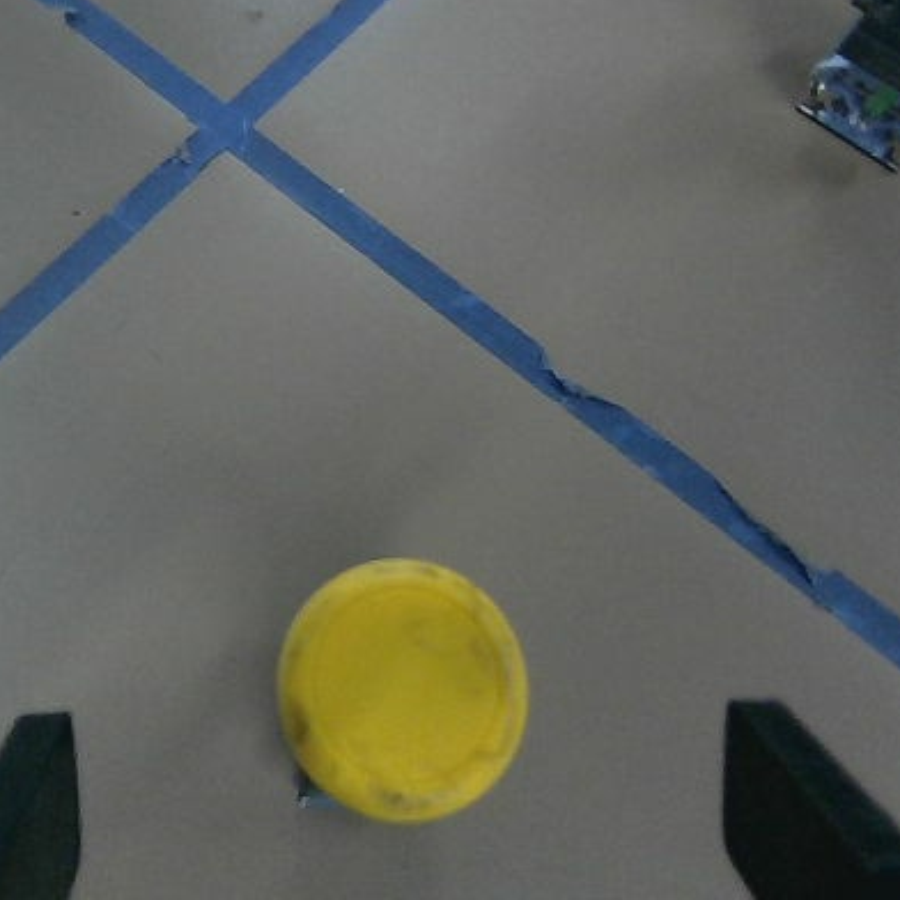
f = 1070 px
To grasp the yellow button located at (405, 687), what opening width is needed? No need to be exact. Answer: 4 cm.
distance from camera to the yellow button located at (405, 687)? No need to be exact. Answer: 19 cm.
